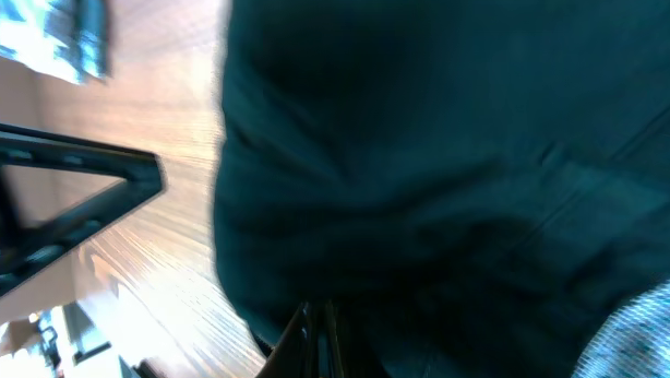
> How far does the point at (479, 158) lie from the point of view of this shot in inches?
5.4 inches
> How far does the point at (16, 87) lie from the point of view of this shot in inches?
26.4 inches
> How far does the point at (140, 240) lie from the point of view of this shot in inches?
18.1 inches
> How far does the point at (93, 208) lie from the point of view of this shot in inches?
5.3 inches
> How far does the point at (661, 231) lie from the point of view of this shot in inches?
4.3 inches
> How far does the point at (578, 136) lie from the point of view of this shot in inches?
4.7 inches
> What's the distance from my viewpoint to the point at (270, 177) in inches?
7.9 inches
